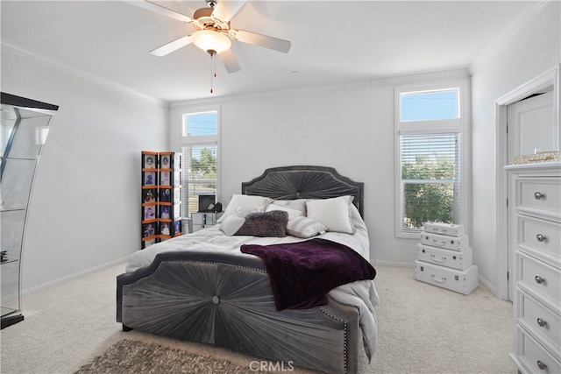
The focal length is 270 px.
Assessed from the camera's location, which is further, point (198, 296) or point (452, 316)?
point (452, 316)

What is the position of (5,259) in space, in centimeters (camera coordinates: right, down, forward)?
(-251, 67, 246)

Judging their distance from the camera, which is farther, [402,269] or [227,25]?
[402,269]

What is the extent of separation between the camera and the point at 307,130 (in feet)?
13.8

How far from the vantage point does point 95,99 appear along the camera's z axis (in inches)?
145

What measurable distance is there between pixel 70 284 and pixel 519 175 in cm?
444

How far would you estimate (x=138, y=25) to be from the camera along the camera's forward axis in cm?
245

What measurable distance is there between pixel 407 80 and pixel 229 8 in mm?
2837

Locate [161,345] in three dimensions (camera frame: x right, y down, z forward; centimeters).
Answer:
(-89, 119, 202)

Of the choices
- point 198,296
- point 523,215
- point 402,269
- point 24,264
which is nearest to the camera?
point 523,215

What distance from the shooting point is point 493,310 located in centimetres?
254

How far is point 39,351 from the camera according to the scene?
1.97 meters

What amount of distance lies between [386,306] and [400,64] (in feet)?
9.25

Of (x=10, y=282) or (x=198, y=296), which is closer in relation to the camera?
(x=198, y=296)

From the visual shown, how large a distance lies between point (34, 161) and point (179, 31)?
1.85 metres

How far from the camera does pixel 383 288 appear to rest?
304 cm

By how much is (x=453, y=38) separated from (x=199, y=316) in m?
3.48

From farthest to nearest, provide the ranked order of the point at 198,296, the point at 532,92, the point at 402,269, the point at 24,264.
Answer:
the point at 402,269, the point at 24,264, the point at 532,92, the point at 198,296

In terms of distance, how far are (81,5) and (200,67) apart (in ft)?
4.45

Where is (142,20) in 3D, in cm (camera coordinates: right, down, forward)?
(-122, -147, 237)

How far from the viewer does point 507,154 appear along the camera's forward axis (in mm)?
2758

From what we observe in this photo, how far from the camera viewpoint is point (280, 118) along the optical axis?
171 inches

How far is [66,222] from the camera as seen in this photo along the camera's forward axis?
332cm
